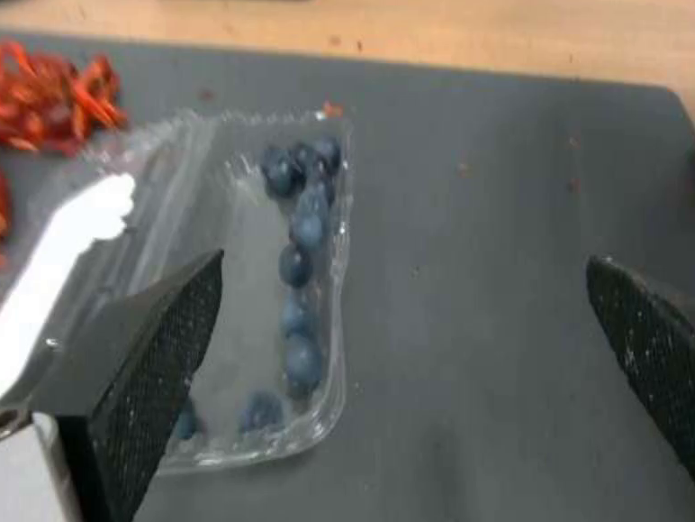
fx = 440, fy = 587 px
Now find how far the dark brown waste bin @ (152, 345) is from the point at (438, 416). I don't see the dark brown waste bin anywhere in the frame.
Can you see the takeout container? Yes
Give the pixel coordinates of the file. The camera can't see the file from here.
